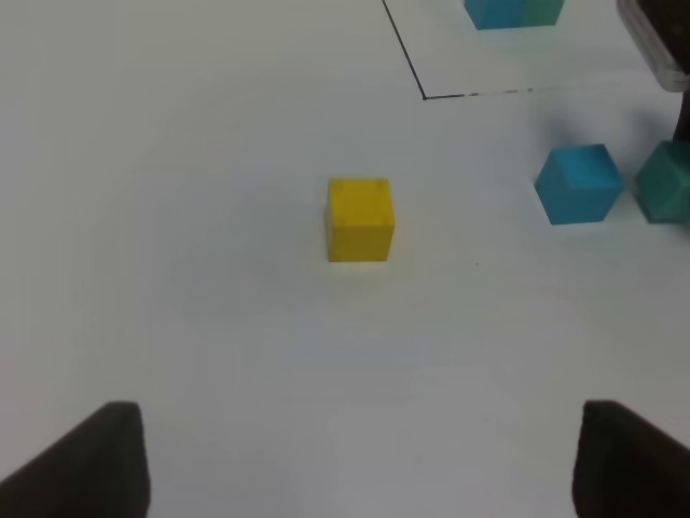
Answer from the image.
What gripper opening do I need for the blue cube @ (x=578, y=186)? In inches, please. Tell me briefly.

Around 2.4 inches, I'd say.

how far the teal-green cube @ (x=662, y=180) from the blue cube @ (x=578, y=186)
In inches, please. Tell me briefly.

~2.5 inches

In the real world, how wide is the yellow cube @ (x=360, y=218)? In inches, please. Tell me briefly.

That'd be about 1.7 inches.

